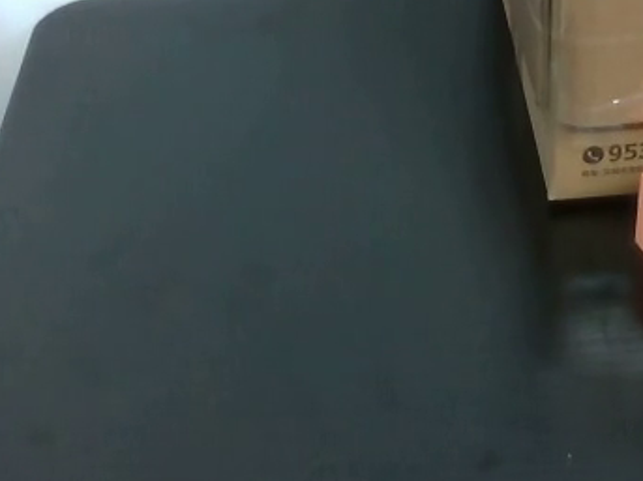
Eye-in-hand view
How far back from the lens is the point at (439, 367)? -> The depth is 0.398 m.
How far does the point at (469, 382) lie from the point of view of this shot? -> Close to 0.391 m.
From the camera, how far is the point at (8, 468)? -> Roughly 0.389 m.
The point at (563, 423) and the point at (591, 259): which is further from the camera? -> The point at (591, 259) lies farther out.
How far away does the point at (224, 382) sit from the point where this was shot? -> Estimated at 0.405 m.
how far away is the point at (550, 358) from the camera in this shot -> Approximately 0.394 m.
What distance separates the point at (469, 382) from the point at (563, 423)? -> About 0.036 m, straight-line.
